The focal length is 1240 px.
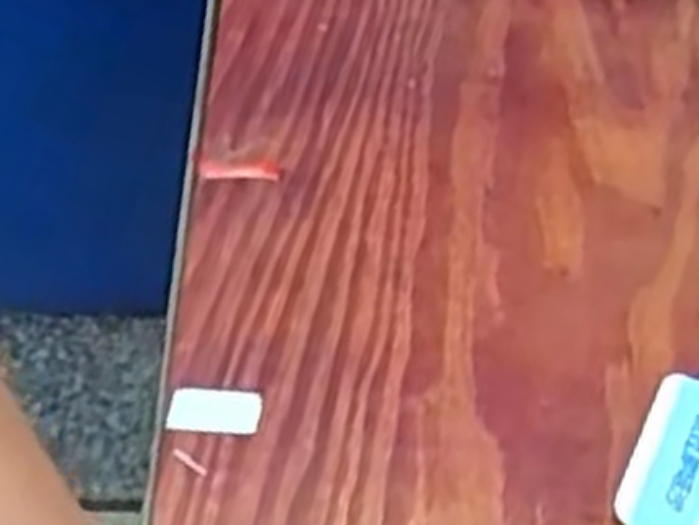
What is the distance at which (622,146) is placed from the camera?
0.563m

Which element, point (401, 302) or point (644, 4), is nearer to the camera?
point (401, 302)

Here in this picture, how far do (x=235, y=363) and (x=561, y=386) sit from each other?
12.4 cm

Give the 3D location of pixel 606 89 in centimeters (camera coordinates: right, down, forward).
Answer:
(12.4, -8.3, 58.7)

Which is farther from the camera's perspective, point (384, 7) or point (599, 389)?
point (384, 7)

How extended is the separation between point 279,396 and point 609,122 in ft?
0.685

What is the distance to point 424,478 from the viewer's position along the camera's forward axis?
1.496 ft

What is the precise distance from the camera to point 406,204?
0.537 metres

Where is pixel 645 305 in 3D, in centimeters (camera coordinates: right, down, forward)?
(12.0, 1.8, 50.2)

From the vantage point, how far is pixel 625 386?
1.571 feet

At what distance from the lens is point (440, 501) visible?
0.450 m

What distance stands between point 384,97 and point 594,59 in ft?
0.357

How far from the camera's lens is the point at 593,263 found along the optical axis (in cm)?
52.1

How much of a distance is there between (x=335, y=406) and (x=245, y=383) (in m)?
0.035

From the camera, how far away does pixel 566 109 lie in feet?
1.874

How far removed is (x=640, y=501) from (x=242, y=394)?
14.9cm

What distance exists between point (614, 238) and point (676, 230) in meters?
0.028

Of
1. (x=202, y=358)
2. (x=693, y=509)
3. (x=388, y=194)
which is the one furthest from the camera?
(x=388, y=194)

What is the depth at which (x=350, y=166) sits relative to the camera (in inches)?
21.85

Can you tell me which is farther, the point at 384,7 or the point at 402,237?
the point at 384,7

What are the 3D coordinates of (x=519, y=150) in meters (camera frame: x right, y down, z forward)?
(0.076, -0.050, 0.555)

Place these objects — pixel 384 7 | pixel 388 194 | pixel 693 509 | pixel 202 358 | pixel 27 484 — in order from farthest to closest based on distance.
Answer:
1. pixel 384 7
2. pixel 388 194
3. pixel 202 358
4. pixel 693 509
5. pixel 27 484

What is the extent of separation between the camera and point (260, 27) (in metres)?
0.616
